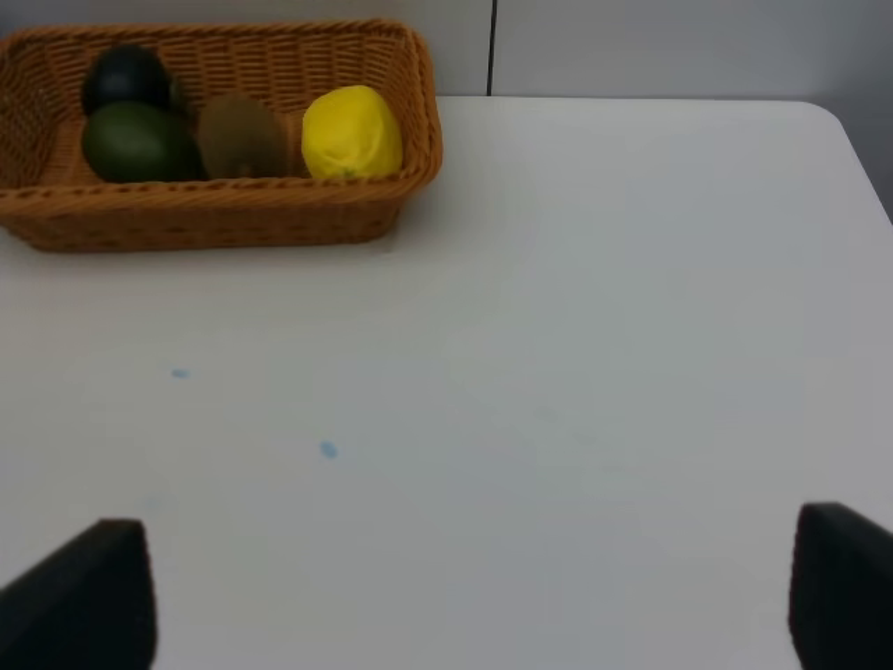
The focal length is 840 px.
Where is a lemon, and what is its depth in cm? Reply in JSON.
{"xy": [352, 129], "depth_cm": 46.5}
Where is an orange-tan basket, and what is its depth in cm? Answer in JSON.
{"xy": [57, 205], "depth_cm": 41.9}
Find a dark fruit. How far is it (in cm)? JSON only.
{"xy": [129, 73], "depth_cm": 49.8}
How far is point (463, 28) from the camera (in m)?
0.561
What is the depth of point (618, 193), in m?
0.534
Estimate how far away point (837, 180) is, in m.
0.545
